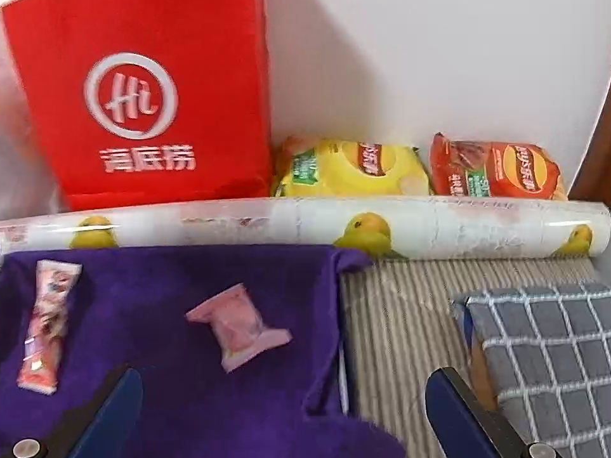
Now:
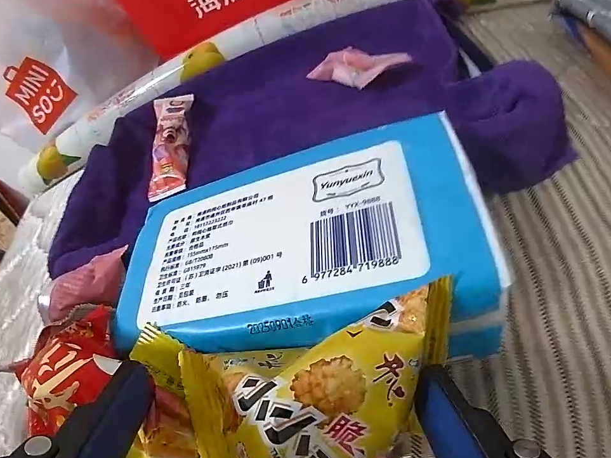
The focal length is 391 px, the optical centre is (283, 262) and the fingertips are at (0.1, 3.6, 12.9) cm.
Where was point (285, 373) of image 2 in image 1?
out of view
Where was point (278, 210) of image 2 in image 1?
out of view
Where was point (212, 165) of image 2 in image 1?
[82, 381]
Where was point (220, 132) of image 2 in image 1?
[97, 334]
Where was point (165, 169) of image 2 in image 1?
[37, 364]
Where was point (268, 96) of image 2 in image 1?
[148, 310]
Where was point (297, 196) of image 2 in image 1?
out of view
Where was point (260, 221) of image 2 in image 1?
out of view
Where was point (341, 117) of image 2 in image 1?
[203, 392]
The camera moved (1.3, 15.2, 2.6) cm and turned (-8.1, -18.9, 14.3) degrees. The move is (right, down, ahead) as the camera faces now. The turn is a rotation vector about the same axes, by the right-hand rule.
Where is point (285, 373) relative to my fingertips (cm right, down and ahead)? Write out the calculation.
In image 1: out of view, so can't triangulate
Estimated depth: about 9.8 cm
Right of the camera = (x - centre x) * depth / focal length = (285 - 283) * 9.8 / 391 = 0.1 cm
Down from the camera = (y - centre y) * depth / focal length = (373 - 262) * 9.8 / 391 = 2.8 cm
From the fingertips = (right, down, depth) - fingertips = (0.1, 2.8, 9.8) - (0.1, 3.6, 12.9) = (0.0, -0.8, -3.1) cm
Between the fingers? maybe
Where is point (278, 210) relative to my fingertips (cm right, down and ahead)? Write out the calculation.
In image 1: out of view, so can't triangulate
Estimated depth: about 14.8 cm
Right of the camera = (x - centre x) * depth / focal length = (278 - 283) * 14.8 / 391 = -0.2 cm
Down from the camera = (y - centre y) * depth / focal length = (210 - 262) * 14.8 / 391 = -2.0 cm
From the fingertips = (right, down, depth) - fingertips = (-0.2, -2.0, 14.8) - (0.1, 3.6, 12.9) = (-0.3, -5.6, 1.9) cm
Between the fingers? no
